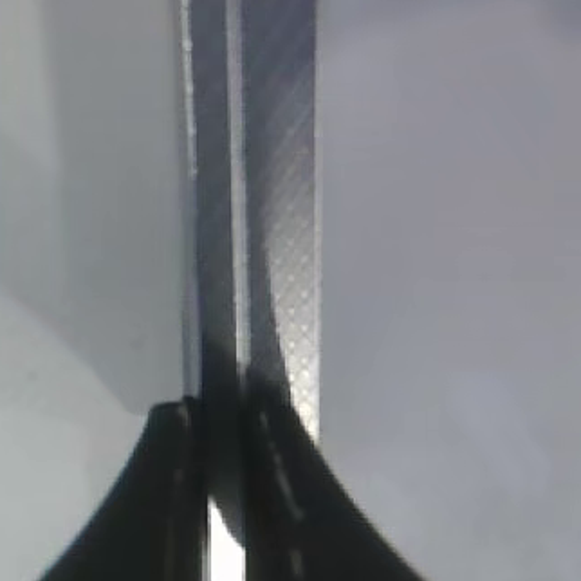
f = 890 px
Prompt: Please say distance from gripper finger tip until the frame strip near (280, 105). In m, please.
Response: It's 0.054 metres.

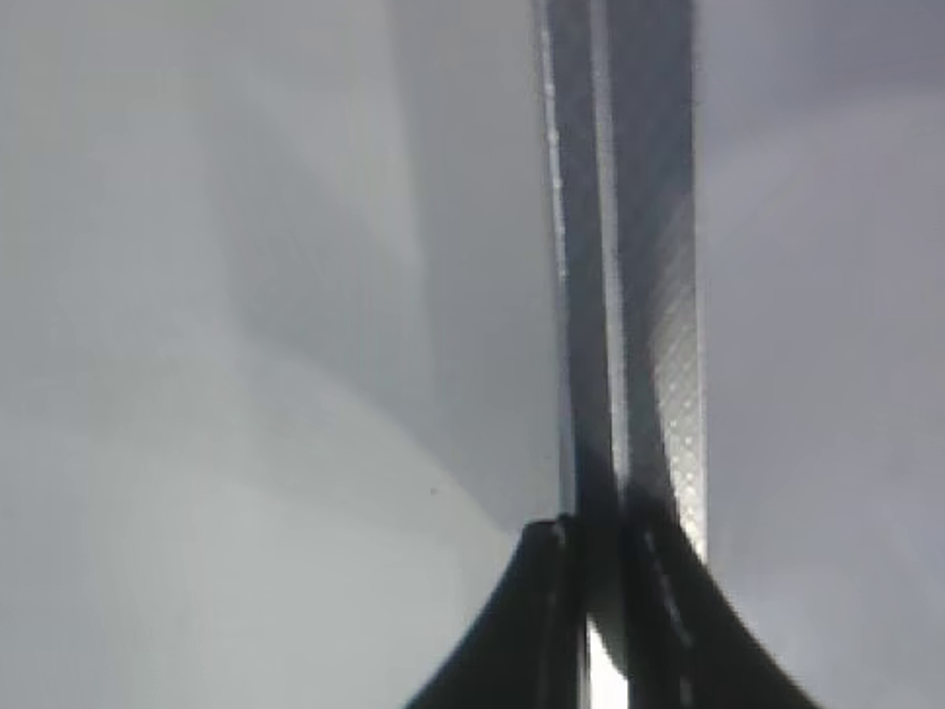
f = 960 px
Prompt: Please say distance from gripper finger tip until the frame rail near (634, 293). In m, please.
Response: It's 0.044 metres.

